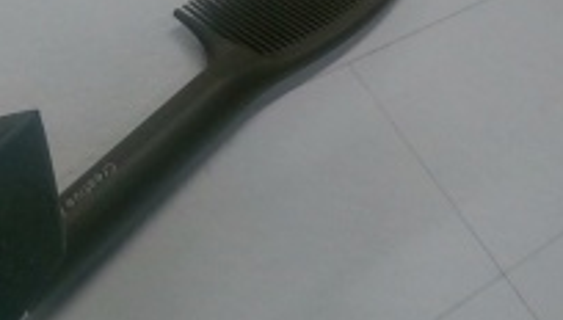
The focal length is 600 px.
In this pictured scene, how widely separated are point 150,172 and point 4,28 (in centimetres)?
8.2

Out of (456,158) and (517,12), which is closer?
(456,158)

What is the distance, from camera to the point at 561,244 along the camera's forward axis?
19.6 cm

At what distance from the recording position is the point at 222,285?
0.181 m

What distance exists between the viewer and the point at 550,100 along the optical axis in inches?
8.70

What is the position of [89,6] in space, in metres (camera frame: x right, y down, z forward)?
(-0.068, -0.055, 0.222)

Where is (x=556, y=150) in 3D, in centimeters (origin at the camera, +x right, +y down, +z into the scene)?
(10.0, -0.4, 21.2)

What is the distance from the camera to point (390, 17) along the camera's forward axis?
0.762 feet

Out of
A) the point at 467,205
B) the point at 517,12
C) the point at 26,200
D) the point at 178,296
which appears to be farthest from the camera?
the point at 517,12

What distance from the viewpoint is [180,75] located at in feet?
0.698

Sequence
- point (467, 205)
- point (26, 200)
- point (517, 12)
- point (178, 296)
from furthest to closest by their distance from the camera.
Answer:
point (517, 12) → point (467, 205) → point (178, 296) → point (26, 200)

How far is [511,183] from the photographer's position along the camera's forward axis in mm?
204

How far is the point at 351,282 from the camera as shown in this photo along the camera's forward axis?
0.185 metres

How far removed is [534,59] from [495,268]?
89 millimetres

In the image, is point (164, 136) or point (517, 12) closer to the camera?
point (164, 136)

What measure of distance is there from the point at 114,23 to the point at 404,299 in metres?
0.139

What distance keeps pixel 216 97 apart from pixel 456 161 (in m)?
0.085

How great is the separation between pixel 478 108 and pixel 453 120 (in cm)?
1.1

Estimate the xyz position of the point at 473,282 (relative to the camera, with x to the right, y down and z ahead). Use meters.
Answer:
(0.062, 0.039, 0.187)

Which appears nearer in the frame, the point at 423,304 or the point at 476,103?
the point at 423,304

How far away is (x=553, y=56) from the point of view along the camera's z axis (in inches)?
9.07

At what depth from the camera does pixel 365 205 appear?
0.196 meters

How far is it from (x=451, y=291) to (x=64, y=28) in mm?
160
